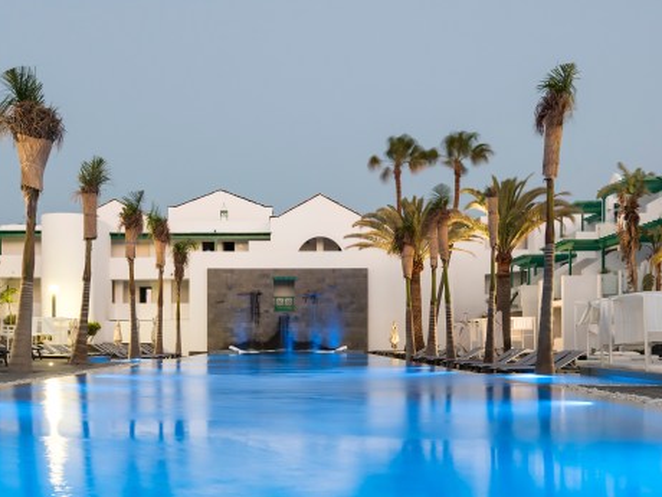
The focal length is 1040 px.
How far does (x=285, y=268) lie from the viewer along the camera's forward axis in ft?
183

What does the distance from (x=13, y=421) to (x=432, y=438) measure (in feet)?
15.9

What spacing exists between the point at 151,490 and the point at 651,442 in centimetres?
500

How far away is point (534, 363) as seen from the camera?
82.7ft

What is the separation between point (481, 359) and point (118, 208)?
37.4m

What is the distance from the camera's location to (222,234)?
61.6 metres

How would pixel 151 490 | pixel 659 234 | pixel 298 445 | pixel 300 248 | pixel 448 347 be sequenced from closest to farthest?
pixel 151 490
pixel 298 445
pixel 448 347
pixel 659 234
pixel 300 248

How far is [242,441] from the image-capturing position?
9.53 meters

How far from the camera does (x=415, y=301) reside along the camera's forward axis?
42176mm

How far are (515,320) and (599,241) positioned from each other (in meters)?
9.24

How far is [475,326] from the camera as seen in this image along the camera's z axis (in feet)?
118

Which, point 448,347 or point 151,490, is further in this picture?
point 448,347

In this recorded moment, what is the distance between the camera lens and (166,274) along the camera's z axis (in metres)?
57.1

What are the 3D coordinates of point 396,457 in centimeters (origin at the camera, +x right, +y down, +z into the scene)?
(54, 172, 845)

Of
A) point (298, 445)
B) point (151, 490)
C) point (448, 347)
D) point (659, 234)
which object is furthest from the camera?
point (659, 234)

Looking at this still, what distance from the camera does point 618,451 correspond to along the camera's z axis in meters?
8.83

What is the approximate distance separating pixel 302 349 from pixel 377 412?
43.7 meters

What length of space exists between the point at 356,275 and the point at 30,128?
105 feet

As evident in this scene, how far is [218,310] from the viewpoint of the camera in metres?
55.8

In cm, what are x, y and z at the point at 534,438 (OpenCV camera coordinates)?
(194, 182, 992)

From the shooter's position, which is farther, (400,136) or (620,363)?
(400,136)

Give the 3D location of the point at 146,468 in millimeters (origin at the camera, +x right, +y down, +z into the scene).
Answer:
(-1381, 1643, 7587)

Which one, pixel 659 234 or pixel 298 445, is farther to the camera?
pixel 659 234
